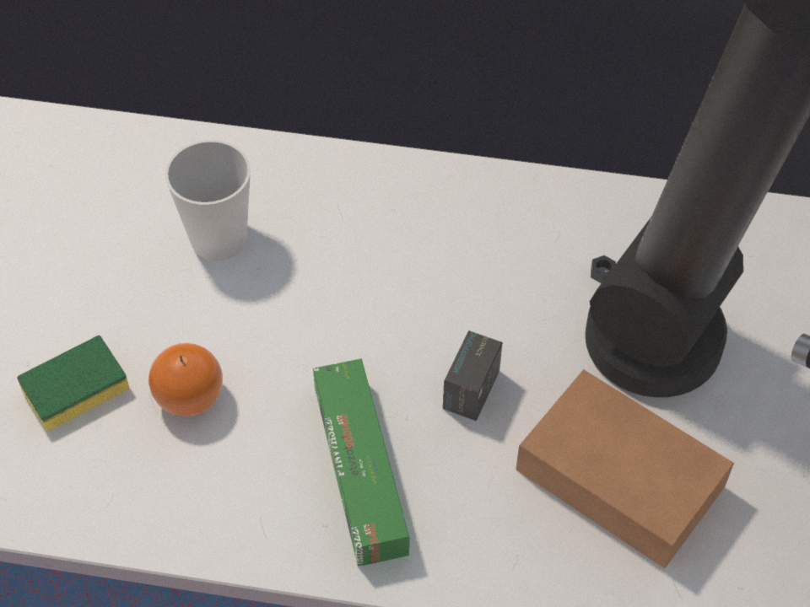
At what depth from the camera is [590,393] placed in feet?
4.696

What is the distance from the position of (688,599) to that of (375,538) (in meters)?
0.299

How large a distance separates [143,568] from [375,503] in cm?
22.7

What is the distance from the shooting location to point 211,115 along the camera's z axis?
2.048 metres

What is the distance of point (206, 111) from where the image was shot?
204.2cm

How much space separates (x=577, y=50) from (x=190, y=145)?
1.826 feet

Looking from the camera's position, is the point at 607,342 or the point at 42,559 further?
the point at 607,342

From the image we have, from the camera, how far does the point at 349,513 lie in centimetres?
136.4

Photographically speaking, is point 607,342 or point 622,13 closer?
point 607,342

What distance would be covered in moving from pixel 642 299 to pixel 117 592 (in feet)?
3.858

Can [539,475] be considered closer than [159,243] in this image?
Yes

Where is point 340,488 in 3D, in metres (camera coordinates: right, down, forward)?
(-0.062, 0.179, 1.402)

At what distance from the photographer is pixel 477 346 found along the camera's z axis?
1458 mm

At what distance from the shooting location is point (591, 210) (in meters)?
1.630

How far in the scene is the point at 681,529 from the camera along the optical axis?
1.345m

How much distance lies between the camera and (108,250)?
5.231 feet

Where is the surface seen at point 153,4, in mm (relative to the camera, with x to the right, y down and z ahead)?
(-327, -389, 1889)
